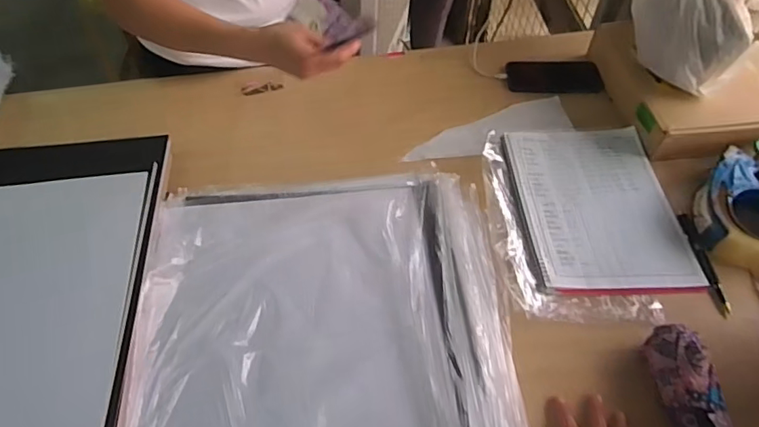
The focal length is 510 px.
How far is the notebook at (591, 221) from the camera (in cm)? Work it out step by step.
Edge pixels: (502, 138), (707, 288)
Actual size ≈ 37.7 cm
Apparent size = √((707 − 502)² + (288 − 138)²) = 254 px
Depth = focal length × actual size / apparent size = 510 × 37.7 / 254 = 75.7 cm
